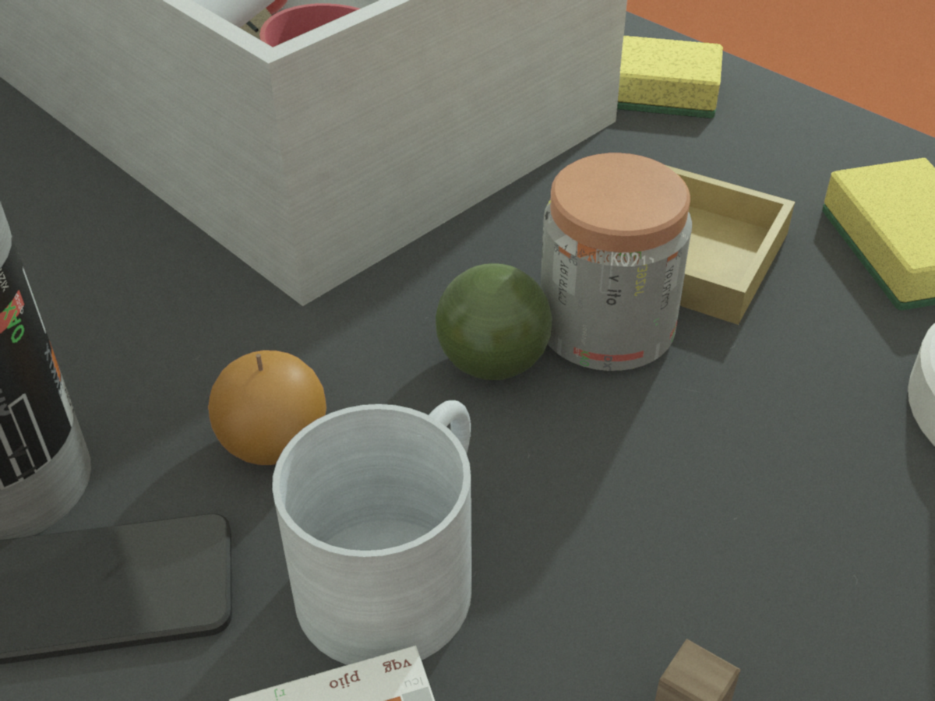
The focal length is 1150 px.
In terms of distance from the camera, does the ball seen at [493, 322] exceed the spot at [80, 88]? Write 1 for yes and 0 for no.
0
How far from the sponge seen at [669, 77] is the ball seen at [493, 322] in millimetres? Reply in plain English.
About 327 millimetres apart.
What's the distance from my viewpoint to the sponge seen at [669, 77] in millimetres? Reply in plain English.
The sponge seen at [669, 77] sits about 859 millimetres away.
